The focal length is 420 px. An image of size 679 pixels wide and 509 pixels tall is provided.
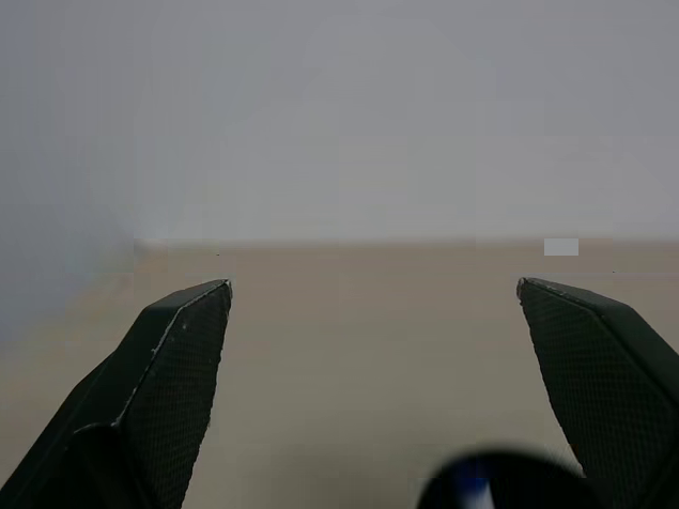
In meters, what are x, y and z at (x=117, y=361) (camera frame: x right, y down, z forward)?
(-0.034, 0.016, 0.063)

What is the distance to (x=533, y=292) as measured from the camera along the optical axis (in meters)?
0.096

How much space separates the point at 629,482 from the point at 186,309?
0.255 feet

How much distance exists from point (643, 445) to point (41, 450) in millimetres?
85

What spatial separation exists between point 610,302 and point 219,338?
0.260ft

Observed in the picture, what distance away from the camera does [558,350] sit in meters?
0.085

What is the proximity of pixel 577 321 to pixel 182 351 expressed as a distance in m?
0.071

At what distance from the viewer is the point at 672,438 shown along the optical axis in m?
0.057

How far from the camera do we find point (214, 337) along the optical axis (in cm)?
9.1

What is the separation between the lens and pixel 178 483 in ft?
0.229

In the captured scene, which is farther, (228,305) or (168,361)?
(228,305)

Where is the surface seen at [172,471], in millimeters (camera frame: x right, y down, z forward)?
(-27, 36, 68)

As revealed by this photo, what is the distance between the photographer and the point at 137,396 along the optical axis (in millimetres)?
58

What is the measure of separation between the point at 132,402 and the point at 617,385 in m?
0.074

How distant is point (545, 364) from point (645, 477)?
0.031 metres

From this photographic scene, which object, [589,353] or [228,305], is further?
[228,305]

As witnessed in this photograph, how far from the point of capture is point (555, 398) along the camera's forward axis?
8.7 cm

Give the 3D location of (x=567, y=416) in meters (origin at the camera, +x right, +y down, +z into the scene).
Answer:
(0.045, 0.032, 0.082)

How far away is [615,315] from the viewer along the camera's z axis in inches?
2.81

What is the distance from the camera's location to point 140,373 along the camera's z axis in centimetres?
6.0
